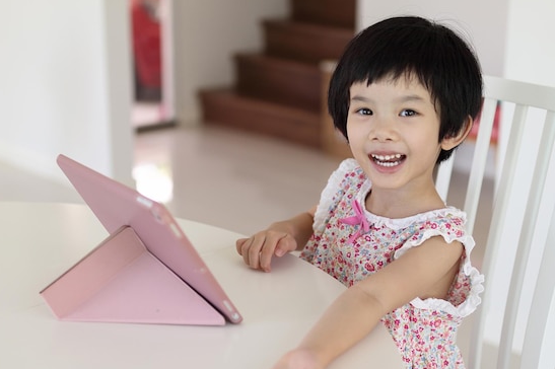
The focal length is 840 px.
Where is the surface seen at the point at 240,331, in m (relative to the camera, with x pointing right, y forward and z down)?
(-0.05, 1.08, 0.19)

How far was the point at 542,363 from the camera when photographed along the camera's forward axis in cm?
133

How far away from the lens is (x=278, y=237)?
4.34 feet

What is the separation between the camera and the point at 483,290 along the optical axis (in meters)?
1.31

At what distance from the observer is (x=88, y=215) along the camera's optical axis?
149 centimetres

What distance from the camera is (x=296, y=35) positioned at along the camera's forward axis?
17.3 ft

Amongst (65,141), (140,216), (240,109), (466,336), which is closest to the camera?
(140,216)

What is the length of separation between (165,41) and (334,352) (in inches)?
178

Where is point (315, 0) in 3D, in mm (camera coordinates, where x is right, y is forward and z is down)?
(240, 5370, -1177)

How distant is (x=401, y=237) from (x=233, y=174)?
118 inches

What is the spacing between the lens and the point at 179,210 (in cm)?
376

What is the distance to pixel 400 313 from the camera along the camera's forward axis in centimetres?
126

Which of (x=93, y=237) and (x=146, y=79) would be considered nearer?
(x=93, y=237)

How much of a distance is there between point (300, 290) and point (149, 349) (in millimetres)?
265

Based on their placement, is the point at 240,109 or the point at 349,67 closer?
the point at 349,67

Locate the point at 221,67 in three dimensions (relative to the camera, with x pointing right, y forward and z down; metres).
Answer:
(-0.37, 5.56, -0.78)

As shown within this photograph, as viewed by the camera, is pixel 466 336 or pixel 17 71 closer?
pixel 466 336

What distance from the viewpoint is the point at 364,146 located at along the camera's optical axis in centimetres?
126

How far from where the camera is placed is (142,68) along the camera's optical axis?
5506mm

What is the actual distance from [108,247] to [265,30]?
4587mm

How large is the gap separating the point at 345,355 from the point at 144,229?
0.30m

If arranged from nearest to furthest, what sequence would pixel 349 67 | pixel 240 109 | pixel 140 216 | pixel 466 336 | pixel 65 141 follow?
1. pixel 140 216
2. pixel 349 67
3. pixel 466 336
4. pixel 65 141
5. pixel 240 109

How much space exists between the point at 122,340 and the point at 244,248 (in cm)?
31
